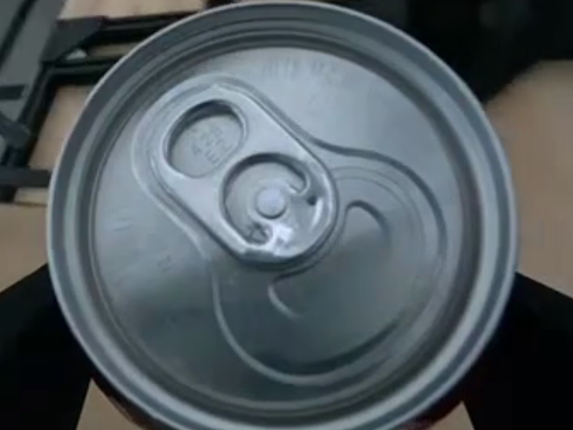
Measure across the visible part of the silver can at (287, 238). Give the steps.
Real size ≈ 6.3 cm
Endpoints: (50, 238), (515, 238)
Size in pixels = 515 - 50 = 465 px
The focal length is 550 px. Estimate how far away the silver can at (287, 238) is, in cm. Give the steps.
Distance from the camera = focal length * real size / size in pixels = 550 * 6.3 / 465 = 7.5 cm
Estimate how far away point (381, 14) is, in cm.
47.4
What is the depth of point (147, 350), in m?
0.073
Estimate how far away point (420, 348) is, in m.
0.070
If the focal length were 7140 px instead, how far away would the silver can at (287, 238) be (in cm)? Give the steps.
Distance from the camera = focal length * real size / size in pixels = 7140 * 6.3 / 465 = 96.7 cm
